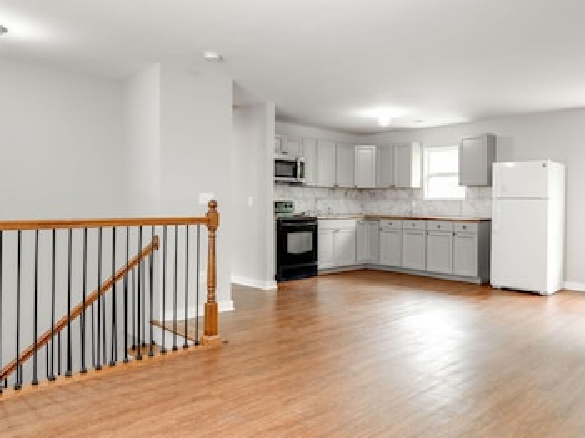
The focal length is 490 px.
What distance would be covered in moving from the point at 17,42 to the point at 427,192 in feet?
20.3

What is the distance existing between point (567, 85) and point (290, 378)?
4.27 metres

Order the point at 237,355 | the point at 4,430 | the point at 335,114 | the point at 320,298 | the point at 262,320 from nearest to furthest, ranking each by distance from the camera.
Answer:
the point at 4,430 < the point at 237,355 < the point at 262,320 < the point at 320,298 < the point at 335,114

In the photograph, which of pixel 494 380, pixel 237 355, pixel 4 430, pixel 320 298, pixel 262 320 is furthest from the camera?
pixel 320 298

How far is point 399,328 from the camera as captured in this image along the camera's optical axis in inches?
178

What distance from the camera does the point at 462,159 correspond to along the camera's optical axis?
7273 mm

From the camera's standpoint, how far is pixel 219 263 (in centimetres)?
534

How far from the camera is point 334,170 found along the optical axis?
8291 millimetres

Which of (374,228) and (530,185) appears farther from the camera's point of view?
(374,228)

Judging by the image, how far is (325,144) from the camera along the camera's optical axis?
816 centimetres

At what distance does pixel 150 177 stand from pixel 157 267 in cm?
91

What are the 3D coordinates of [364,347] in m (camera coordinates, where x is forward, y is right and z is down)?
(3.96, 0.60, 1.05)

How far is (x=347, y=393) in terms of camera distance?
3016mm

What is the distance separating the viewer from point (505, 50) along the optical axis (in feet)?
13.1

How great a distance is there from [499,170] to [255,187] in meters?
3.29

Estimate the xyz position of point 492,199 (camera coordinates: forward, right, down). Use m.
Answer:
(6.65, 2.84, -0.29)

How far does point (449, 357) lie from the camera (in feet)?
12.0

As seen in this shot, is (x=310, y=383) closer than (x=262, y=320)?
Yes

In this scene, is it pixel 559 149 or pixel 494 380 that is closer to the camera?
pixel 494 380

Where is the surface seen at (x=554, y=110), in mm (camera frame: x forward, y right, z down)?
(6334, 3582, -1482)

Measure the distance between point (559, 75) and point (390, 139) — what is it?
4076mm

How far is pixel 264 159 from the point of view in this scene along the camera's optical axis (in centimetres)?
637

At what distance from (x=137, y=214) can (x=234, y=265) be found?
7.19 ft
